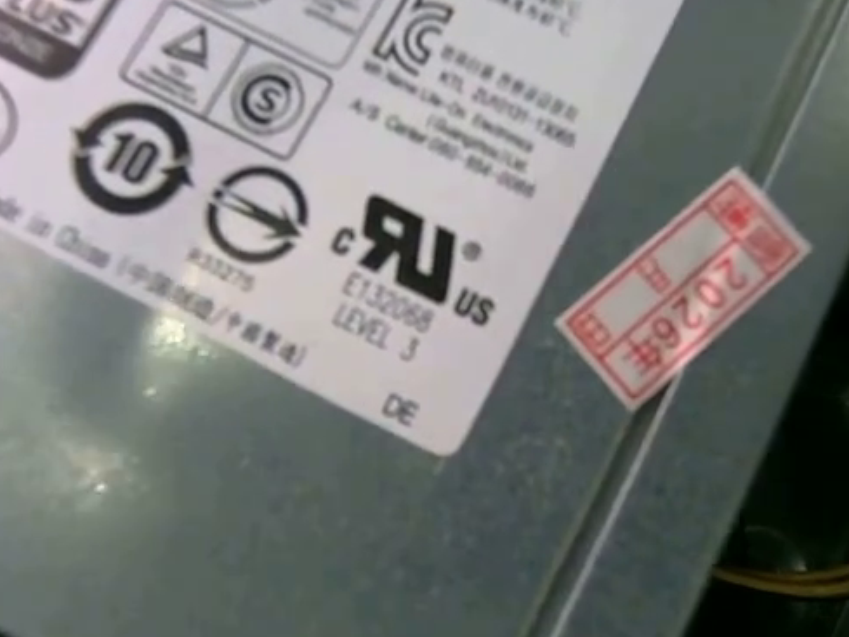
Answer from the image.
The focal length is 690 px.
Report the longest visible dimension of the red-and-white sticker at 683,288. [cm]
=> That's around 1.5 centimetres.
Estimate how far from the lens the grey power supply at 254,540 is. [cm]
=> 3.8 centimetres from the camera.
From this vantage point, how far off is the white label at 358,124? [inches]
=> Somewhere near 1.6 inches.
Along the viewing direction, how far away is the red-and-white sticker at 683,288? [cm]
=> That's 4.1 centimetres.
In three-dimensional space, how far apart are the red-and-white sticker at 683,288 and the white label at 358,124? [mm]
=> Best guess: 22 millimetres.
